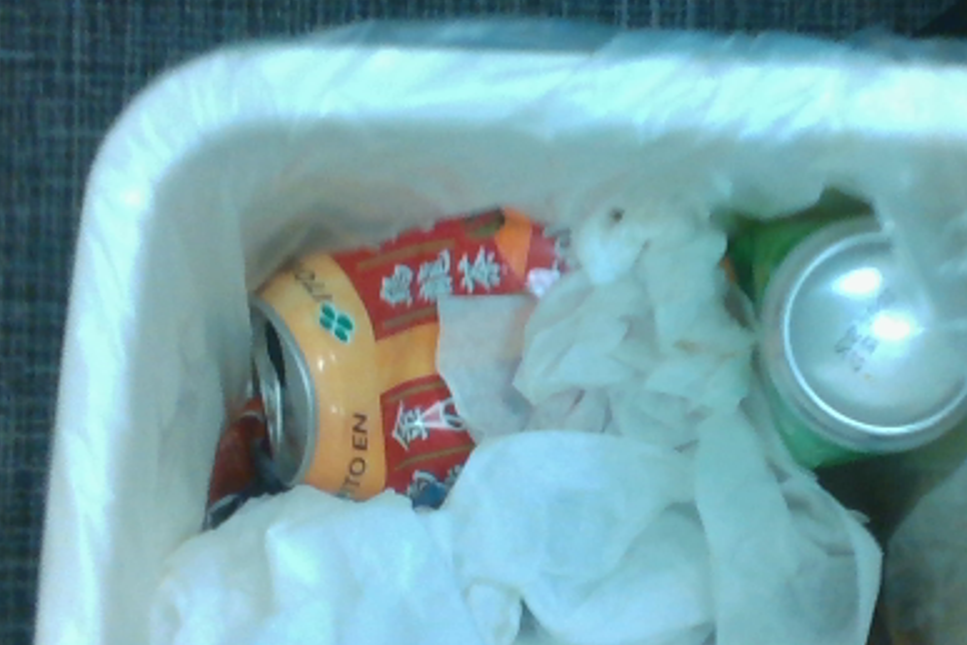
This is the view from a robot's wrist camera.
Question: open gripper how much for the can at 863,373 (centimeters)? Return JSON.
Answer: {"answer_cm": 4.5}

